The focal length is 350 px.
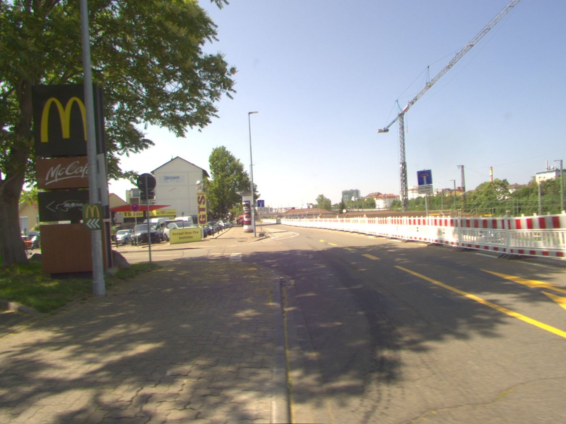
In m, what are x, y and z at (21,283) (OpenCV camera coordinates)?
(-5.69, 1.49, 7.59)

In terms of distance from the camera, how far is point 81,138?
8.09 m

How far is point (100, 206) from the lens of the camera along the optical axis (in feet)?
22.4

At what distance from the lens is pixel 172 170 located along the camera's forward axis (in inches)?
2961

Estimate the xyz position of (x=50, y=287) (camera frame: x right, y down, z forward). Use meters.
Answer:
(-4.56, 1.44, 6.85)

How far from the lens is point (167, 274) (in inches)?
382

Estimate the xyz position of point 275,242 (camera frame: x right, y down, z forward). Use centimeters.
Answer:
(-51, 198, 2309)

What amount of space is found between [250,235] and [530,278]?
92.1 feet

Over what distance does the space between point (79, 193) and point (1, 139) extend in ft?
7.41

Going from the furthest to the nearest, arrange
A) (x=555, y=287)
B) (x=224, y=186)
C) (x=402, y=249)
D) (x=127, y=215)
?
(x=224, y=186) > (x=127, y=215) > (x=402, y=249) > (x=555, y=287)

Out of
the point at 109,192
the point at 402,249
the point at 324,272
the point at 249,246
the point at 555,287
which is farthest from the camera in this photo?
the point at 249,246

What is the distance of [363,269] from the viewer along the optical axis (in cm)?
940

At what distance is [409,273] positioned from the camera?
8.26m

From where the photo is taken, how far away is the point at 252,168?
29371mm

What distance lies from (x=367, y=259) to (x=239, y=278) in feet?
14.8

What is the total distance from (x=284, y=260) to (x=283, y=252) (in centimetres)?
318

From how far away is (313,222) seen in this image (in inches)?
1650

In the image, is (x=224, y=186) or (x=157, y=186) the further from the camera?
(x=224, y=186)

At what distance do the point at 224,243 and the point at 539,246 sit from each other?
19370mm

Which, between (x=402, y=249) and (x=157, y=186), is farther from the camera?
(x=402, y=249)

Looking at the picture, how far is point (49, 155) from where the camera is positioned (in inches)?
318

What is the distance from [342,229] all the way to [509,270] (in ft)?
71.8

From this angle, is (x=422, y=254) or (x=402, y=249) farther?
(x=402, y=249)
